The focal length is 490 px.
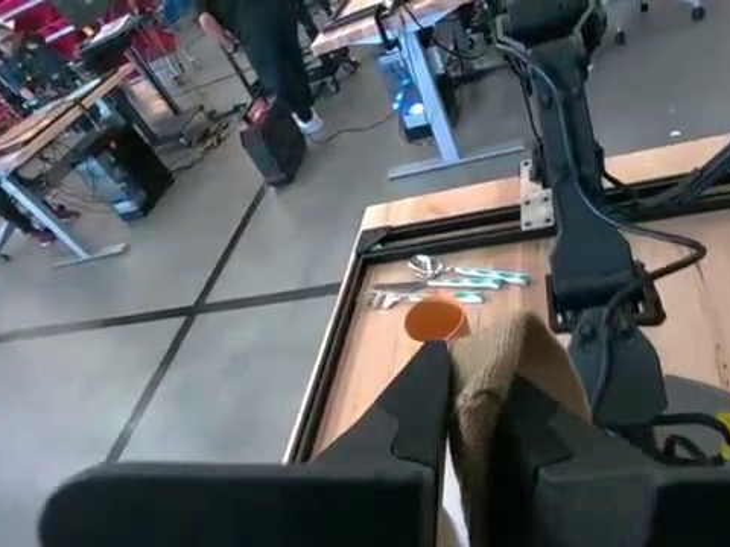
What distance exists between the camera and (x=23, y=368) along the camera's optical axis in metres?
3.21

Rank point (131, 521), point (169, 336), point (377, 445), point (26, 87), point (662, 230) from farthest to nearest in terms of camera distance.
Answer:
1. point (26, 87)
2. point (169, 336)
3. point (662, 230)
4. point (377, 445)
5. point (131, 521)

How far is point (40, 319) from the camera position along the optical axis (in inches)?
142.56

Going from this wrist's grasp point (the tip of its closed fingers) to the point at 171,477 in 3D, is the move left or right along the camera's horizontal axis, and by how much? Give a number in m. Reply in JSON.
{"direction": "left", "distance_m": 0.032}

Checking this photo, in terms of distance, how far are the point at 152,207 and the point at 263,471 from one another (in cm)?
477.7

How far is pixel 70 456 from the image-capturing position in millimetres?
2401

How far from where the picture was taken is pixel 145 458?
219.7 cm

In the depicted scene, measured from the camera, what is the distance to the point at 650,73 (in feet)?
8.74

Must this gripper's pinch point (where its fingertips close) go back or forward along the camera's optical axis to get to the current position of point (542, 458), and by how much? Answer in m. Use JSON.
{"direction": "back", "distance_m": 0.051}

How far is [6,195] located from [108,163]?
77.2cm

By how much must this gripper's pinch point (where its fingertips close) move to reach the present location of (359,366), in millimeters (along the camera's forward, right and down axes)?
(650, -25, 123)

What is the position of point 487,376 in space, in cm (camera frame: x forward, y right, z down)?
(8.2, 2.1, 1.7)

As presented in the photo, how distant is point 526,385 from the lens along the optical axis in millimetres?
79

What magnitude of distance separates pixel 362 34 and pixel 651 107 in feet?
4.98

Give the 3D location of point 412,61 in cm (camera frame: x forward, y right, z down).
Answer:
(243.5, 24.3, -105.2)

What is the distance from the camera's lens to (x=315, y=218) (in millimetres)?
3102

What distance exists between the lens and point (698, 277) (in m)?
0.62

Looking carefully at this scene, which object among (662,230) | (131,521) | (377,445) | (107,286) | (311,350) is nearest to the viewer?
(131,521)

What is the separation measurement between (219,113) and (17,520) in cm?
418.3

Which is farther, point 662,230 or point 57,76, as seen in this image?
point 57,76

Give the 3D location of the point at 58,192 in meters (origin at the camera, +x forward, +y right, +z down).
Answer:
(4.507, -2.671, -0.713)

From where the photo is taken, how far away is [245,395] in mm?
2220

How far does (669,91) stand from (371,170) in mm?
1752

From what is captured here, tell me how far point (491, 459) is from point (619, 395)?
279mm

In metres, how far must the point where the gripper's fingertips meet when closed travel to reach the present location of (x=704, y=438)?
0.52

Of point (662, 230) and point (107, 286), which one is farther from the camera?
point (107, 286)

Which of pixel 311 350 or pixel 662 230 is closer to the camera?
pixel 662 230
